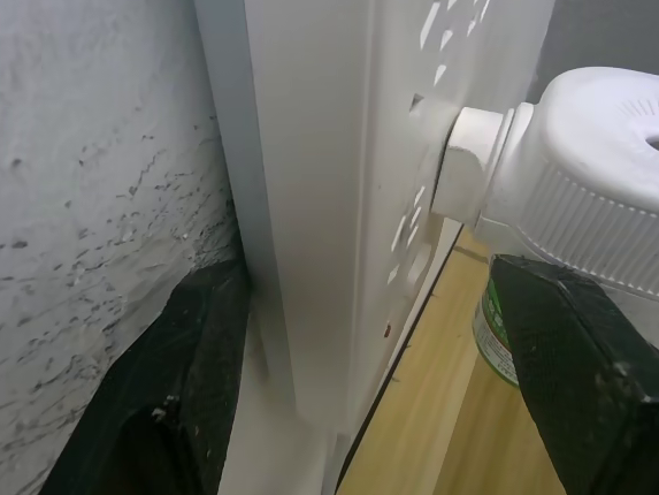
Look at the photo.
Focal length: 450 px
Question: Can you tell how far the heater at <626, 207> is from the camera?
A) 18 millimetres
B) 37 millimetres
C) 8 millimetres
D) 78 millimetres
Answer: D

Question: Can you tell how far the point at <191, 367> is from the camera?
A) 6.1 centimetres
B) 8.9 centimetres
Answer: A

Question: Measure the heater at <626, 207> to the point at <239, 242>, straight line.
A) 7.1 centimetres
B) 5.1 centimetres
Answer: A

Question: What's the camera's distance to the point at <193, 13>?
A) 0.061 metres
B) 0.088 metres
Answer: A

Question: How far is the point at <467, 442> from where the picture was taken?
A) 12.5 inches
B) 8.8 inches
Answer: A

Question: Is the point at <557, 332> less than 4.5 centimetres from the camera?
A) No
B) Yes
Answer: A

